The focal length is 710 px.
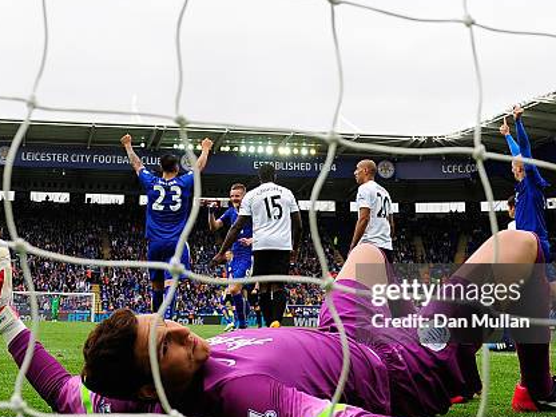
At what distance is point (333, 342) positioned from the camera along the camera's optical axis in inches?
90.9

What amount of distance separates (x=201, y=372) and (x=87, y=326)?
553 inches

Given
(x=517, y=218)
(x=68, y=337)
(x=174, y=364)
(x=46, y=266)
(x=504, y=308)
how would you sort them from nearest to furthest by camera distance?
(x=174, y=364) → (x=504, y=308) → (x=517, y=218) → (x=68, y=337) → (x=46, y=266)

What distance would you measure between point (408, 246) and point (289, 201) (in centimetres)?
2063

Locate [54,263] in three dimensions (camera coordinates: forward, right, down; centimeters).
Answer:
(2434, -767, 190)

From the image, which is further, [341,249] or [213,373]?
[341,249]

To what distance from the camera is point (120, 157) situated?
2260 centimetres

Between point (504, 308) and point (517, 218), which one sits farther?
point (517, 218)

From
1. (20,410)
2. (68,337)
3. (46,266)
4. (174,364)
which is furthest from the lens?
(46,266)

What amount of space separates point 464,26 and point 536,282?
35.2 inches

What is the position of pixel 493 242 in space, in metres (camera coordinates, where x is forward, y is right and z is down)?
(2.12, 0.64, 0.10)

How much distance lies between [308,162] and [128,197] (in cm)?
1140

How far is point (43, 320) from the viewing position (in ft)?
62.3

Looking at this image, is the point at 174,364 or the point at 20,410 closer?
the point at 20,410

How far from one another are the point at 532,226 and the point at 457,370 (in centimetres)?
382

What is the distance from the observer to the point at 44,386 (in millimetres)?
2415

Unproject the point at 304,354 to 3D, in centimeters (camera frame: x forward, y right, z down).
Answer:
(217, 8, 45)

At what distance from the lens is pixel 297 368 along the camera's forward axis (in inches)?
83.0

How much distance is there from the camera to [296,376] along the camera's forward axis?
2079 mm

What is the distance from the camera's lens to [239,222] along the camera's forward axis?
7.46 metres

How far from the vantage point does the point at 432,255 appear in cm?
2544

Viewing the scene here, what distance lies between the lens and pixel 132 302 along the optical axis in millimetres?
21429

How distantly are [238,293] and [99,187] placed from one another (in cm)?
1950
